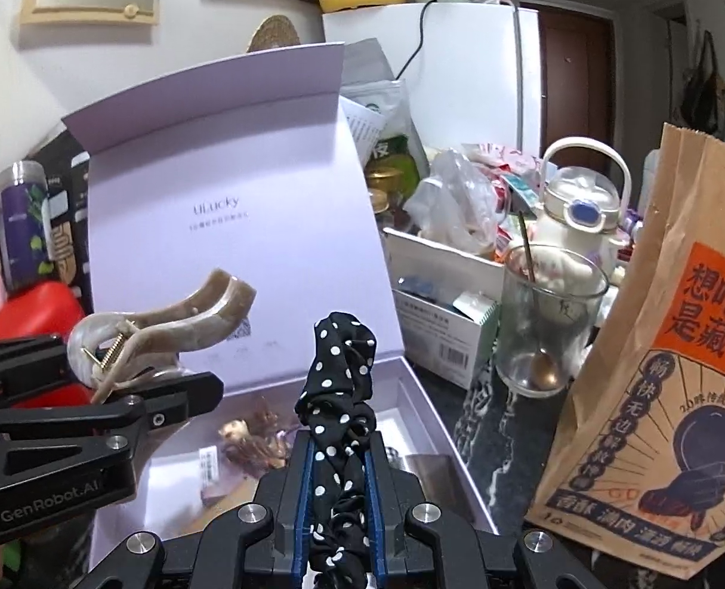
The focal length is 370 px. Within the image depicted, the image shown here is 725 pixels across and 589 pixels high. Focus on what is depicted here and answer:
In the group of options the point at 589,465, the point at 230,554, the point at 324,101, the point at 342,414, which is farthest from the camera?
the point at 324,101

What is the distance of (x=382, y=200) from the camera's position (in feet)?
1.350

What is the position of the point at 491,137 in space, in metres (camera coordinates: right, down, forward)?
(0.302, -0.375, 0.772)

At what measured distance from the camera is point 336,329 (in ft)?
0.421

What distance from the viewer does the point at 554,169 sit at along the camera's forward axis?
69.8 centimetres

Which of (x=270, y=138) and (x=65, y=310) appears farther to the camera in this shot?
(x=270, y=138)

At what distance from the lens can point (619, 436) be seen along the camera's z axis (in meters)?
0.133

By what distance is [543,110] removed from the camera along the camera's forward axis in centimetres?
294.2

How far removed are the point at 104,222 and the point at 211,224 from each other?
9.4 cm

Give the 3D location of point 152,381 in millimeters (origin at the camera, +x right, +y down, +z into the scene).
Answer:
(-85, 33, 128)

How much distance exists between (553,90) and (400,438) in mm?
3751

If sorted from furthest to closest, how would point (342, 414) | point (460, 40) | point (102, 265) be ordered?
point (460, 40)
point (102, 265)
point (342, 414)

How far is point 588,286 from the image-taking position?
28.3 centimetres

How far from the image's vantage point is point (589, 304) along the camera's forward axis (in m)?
0.222

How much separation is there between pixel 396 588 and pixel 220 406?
208 millimetres

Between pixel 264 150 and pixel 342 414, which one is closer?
pixel 342 414

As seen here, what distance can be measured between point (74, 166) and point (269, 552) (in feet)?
1.160

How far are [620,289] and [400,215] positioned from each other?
300 millimetres

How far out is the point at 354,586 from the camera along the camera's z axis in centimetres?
7.3

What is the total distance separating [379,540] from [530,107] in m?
0.896

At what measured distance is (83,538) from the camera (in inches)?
6.87

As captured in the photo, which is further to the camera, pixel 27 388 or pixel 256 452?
pixel 256 452

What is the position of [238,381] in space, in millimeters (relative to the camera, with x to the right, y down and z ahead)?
(-85, 58, 236)
